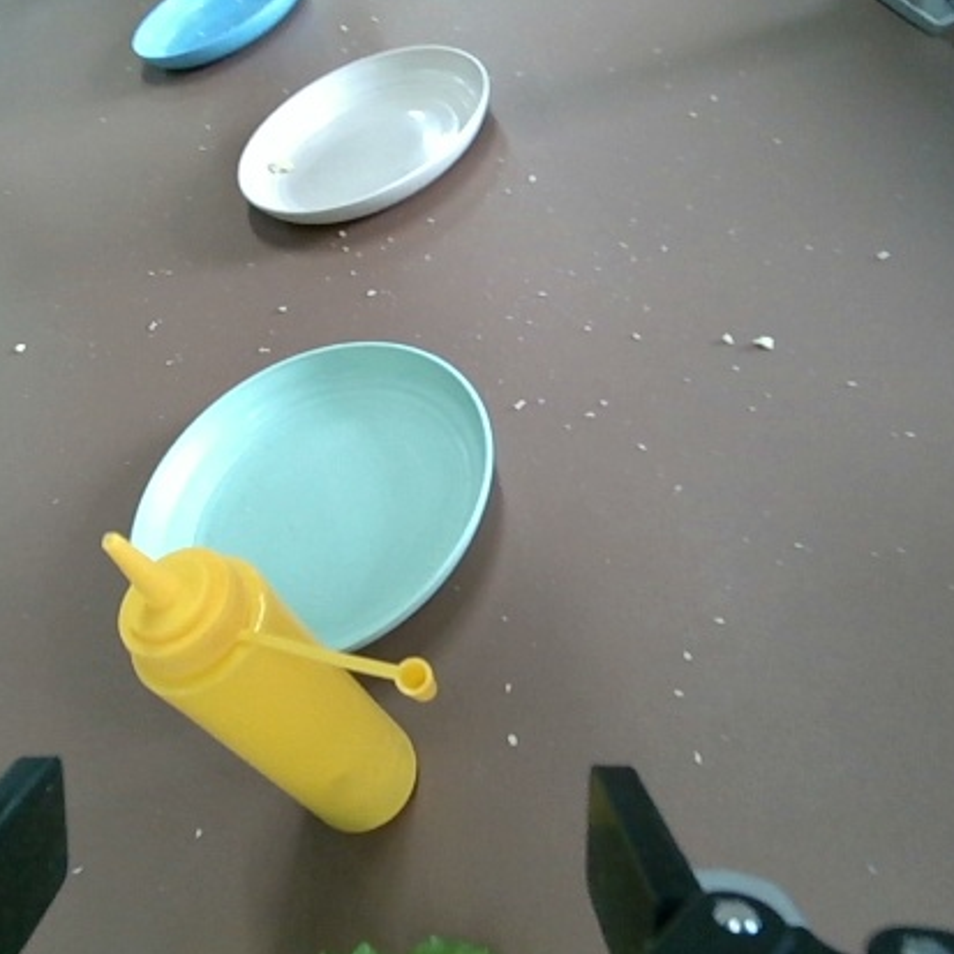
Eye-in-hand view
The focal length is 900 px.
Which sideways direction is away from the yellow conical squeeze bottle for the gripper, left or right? right
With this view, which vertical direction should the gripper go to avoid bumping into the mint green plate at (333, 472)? down
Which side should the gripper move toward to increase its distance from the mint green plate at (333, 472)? right
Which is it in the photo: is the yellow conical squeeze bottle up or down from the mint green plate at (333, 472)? down
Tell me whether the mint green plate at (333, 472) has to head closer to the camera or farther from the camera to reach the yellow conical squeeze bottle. closer
